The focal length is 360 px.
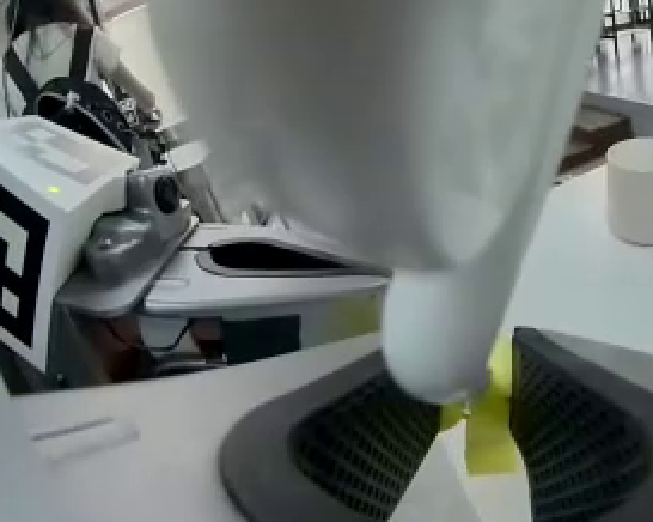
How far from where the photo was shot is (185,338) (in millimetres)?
157

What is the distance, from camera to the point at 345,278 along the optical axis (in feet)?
0.547

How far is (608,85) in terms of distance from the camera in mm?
1824

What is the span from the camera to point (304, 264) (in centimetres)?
19.1

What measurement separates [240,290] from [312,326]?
0.105ft

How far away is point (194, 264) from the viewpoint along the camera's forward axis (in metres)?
0.173

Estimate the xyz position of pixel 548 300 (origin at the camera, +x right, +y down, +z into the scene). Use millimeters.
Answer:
(197, 46, 294)

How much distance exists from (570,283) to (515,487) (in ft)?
0.632

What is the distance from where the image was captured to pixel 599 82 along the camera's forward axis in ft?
6.316

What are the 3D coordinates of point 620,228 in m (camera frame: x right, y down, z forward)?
(0.288, -0.018, 0.280)

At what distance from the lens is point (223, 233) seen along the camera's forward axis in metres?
0.206

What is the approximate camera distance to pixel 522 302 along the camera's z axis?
309 millimetres

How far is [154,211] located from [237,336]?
72mm

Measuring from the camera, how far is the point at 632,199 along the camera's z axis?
24.6 cm

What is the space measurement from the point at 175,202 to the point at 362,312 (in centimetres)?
11.0

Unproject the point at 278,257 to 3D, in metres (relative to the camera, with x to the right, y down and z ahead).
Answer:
(-0.024, -0.002, 0.198)

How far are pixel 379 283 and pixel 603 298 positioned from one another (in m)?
0.238
